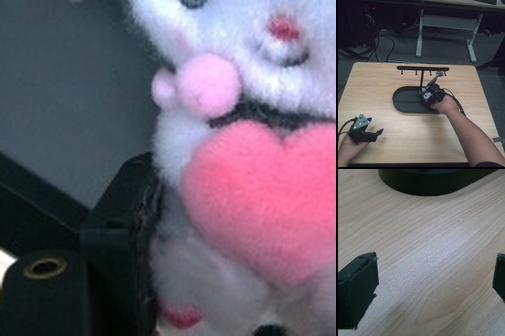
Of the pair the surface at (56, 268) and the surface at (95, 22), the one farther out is the surface at (95, 22).
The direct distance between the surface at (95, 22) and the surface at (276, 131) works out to 0.082 m.
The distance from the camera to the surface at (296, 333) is 0.074 m.
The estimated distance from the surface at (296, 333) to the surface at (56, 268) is 0.039 m.
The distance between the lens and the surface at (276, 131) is 0.072 m.
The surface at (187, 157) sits 0.079 m from the camera.
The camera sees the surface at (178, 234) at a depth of 0.081 m.
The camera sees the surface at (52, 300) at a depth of 0.064 m.
